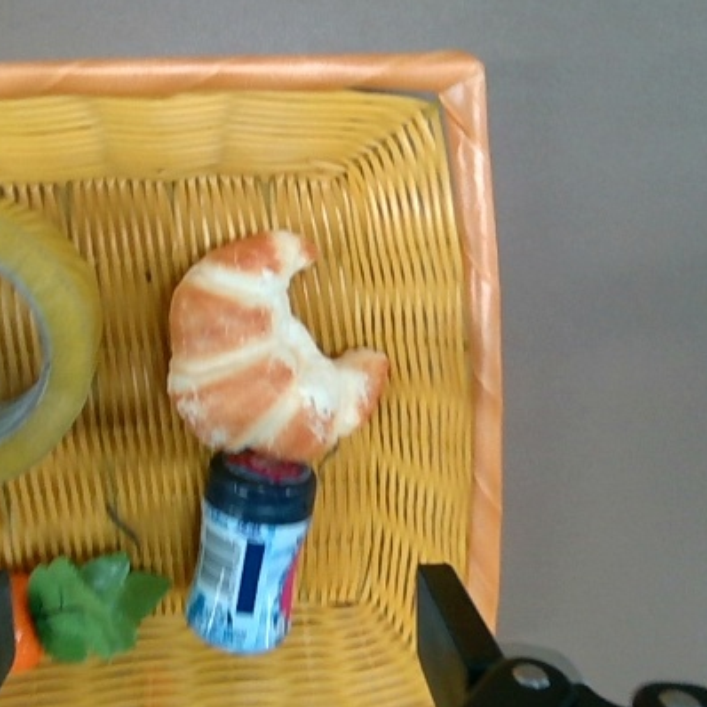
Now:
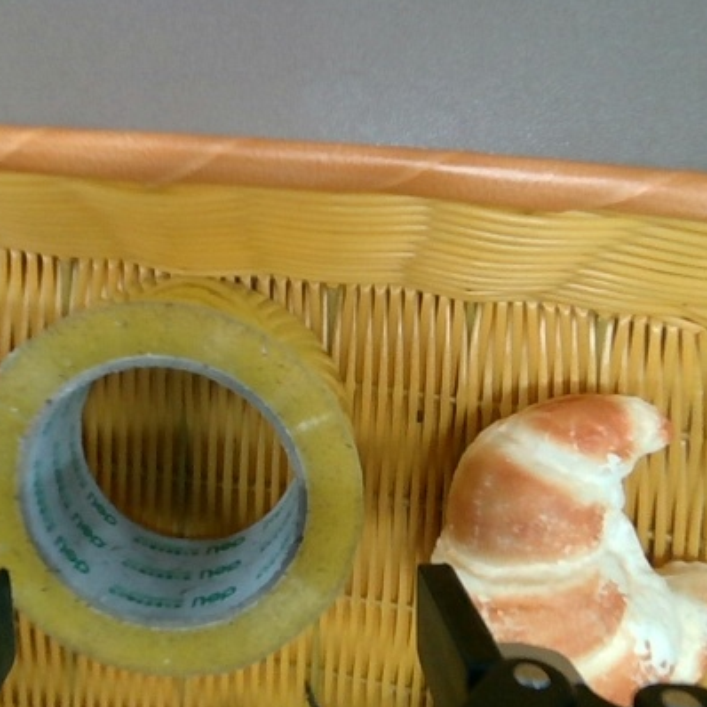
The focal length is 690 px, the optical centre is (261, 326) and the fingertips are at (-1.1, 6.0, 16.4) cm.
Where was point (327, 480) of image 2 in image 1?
[58, 316]
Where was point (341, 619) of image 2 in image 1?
[121, 446]
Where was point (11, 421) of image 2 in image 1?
out of view
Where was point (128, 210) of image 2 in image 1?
out of view
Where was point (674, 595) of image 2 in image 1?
[337, 369]
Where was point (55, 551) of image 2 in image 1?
out of view
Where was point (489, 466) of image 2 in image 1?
[184, 293]
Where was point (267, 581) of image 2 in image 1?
[31, 403]
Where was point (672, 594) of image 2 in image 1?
[335, 368]
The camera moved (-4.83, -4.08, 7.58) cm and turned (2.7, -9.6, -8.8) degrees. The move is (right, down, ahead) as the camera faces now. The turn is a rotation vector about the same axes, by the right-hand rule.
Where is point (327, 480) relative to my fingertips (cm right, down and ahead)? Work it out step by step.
In image 1: (58, 316)
Lens distortion: small
Corrected for the turn = (58, 316) rotated by (-2.7, 9.6, 8.8) degrees = (180, 327)
Shift in y = 327 − 480 = -153 px
Pixels from centre = 327 − 326 = 1 px
Depth = (focal length × move down − pixels from centre × move ahead) / shift = (690 × (-4.08) − 1 × 7.58) / (-153) = (-2815.2 − 7.58) / (-153) = -2822.78 / (-153) = 18.4 cm
Right of the camera = (x − centre x) × depth / focal length = (327 − 261) × 18.4 / 690 = 1.8 cm
Down from the camera = (y − centre y) × depth / focal length = (480 − 326) × 18.4 / 690 = 4.1 cm
From the fingertips = (right, down, depth) − fingertips = (1.8, 4.1, 18.4) − (-1.1, 6.0, 16.4) = (2.9, -1.9, 2.0) cm
Between the fingers? no
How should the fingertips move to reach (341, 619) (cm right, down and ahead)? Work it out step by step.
In image 1: (121, 446)
Lens distortion: small
Corrected for the turn = (121, 446) rotated by (-2.7, 9.6, 8.8) degrees = (219, 463)
Shift in y = 463 − 619 = -156 px
Pixels from centre = 463 − 326 = 137 px
Depth = (focal length × move down − pixels from centre × move ahead) / shift = (690 × (-4.08) − 137 × 7.58) / (-156) = (-2815.2 − 1038.46) / (-156) = -3853.66 / (-156) = 24.7 cm
Right of the camera = (x − centre x) × depth / focal length = (341 − 261) × 24.7 / 690 = 2.9 cm
Down from the camera = (y − centre y) × depth / focal length = (619 − 326) × 24.7 / 690 = 10.5 cm
From the fingertips = (right, down, depth) − fingertips = (2.9, 10.5, 24.7) − (-1.1, 6.0, 16.4) = (4.0, 4.5, 8.3) cm
Between the fingers? no
